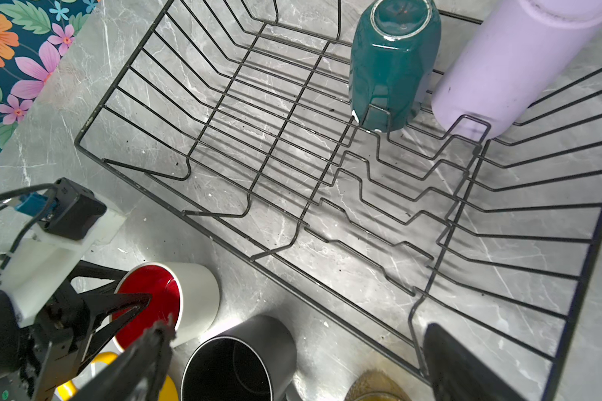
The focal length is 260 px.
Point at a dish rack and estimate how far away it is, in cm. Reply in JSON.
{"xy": [260, 162], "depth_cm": 35.8}
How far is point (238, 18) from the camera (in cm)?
43.7
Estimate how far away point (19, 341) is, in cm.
17.9
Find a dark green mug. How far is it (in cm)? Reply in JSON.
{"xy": [395, 49], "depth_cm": 20.7}
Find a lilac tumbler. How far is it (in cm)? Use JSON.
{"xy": [552, 11], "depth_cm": 16.8}
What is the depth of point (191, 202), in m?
0.334
